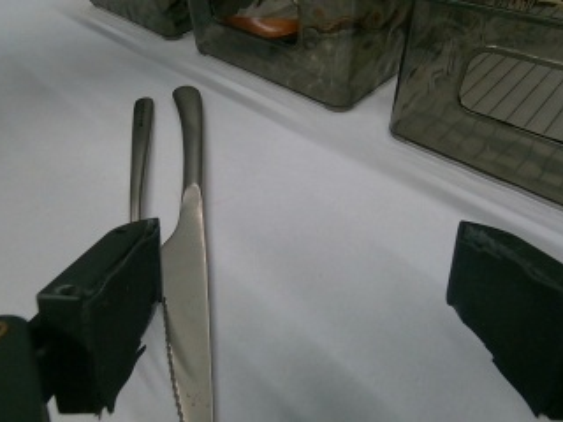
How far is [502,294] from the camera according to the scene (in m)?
0.08

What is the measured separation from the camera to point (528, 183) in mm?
181

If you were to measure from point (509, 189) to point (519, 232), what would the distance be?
26mm

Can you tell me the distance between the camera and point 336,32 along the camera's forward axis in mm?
207

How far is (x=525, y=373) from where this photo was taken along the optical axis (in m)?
0.07

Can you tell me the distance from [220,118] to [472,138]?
14.2cm

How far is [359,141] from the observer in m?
0.21

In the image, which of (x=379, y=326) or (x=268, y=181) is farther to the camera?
(x=268, y=181)

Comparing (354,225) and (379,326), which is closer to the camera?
(379,326)

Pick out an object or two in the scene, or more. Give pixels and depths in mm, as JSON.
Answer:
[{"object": "knife", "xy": [189, 264], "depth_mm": 164}, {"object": "fork handle", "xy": [139, 153], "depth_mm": 218}]

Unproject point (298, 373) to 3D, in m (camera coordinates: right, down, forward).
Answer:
(0.006, 0.056, 0.131)

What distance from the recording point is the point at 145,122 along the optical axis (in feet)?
0.78

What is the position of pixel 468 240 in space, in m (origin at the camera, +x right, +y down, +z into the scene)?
(0.041, 0.006, 0.085)

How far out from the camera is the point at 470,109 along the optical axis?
0.593ft

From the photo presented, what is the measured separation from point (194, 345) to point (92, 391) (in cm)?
7.6

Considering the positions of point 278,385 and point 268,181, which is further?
point 268,181

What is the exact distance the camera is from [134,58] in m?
0.31

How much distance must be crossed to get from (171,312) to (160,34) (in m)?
0.28
